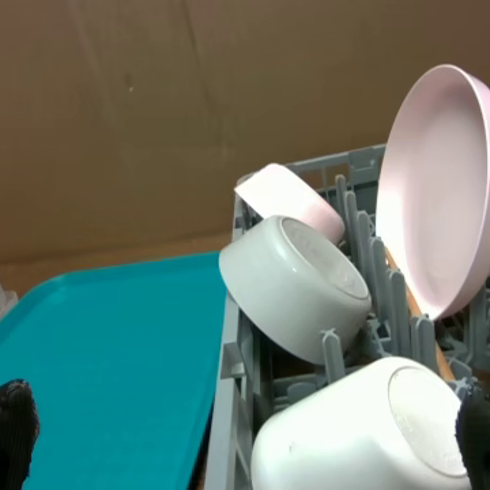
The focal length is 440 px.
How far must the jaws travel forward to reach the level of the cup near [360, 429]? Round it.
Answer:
6 cm
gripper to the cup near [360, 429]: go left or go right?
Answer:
right
